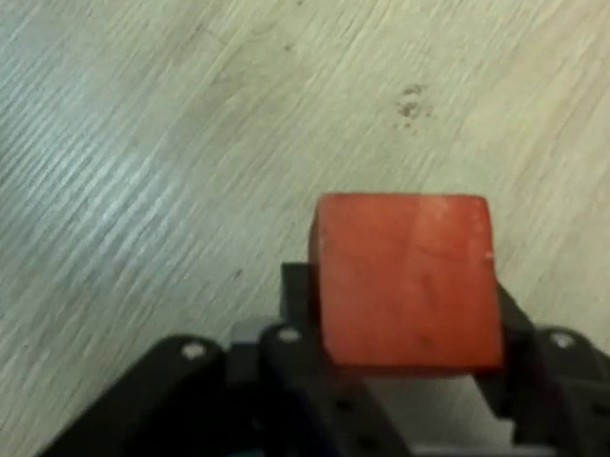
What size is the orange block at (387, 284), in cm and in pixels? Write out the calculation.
Physical size ≈ 3.9 cm
Endpoints: (316, 284), (495, 284)
Apparent size = 495 - 316 = 179 px
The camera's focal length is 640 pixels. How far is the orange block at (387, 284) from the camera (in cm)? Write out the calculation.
Depth = focal length · physical size / apparent size = 640 · 3.9 / 179 = 13.9 cm
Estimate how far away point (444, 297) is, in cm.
13.8
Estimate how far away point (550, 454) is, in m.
0.10
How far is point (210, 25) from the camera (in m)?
0.31
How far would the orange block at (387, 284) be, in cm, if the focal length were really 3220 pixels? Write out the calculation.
Depth = focal length · physical size / apparent size = 3220 · 3.9 / 179 = 70.2 cm
